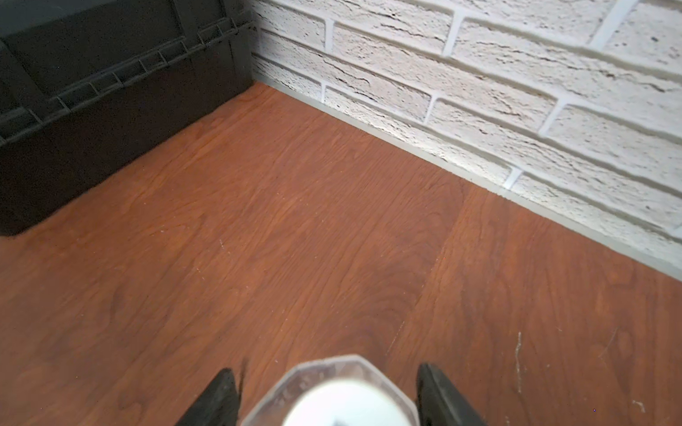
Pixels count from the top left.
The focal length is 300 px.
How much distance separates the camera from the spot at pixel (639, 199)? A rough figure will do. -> Approximately 35 cm.
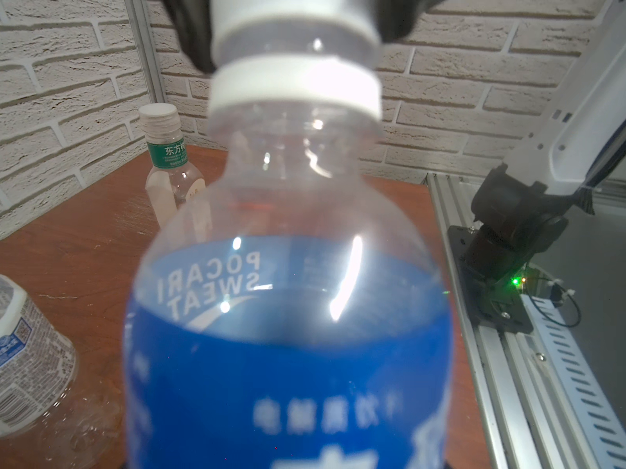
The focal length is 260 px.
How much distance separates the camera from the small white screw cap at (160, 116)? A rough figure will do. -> Approximately 27 cm.
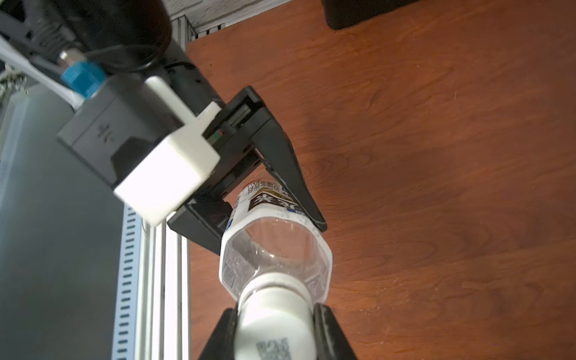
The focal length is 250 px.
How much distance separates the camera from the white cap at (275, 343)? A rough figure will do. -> Approximately 8 cm.
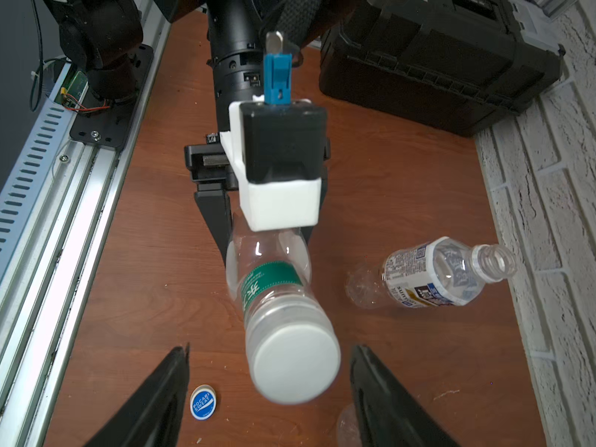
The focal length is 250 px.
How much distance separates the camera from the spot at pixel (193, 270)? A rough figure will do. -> Approximately 33 cm.
